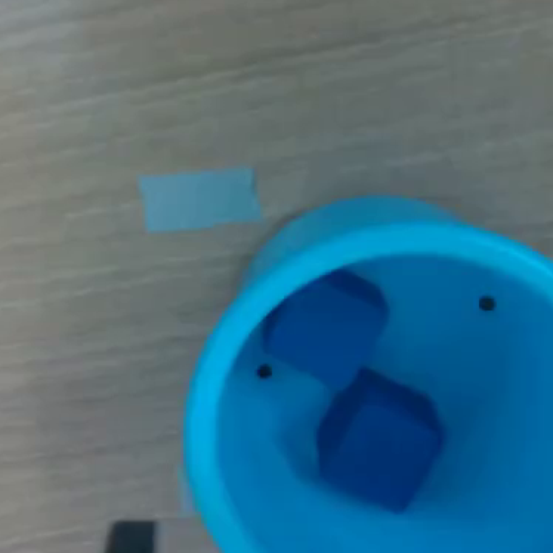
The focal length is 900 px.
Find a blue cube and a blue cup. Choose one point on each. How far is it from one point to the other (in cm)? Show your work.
Blue cube: at (380, 435), depth ≈ 24.2 cm
Blue cup: at (525, 367), depth ≈ 24.5 cm
Gap across the image ≈ 4.3 cm
Depth gap = 24.5 - 24.2 = 0.3 cm
Total distance = √(gap across the image² + depth gap²) = √(4.3² + 0.3²) = 4.3 cm
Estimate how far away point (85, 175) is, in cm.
26.2
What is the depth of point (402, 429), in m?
0.242
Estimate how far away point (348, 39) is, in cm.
25.0
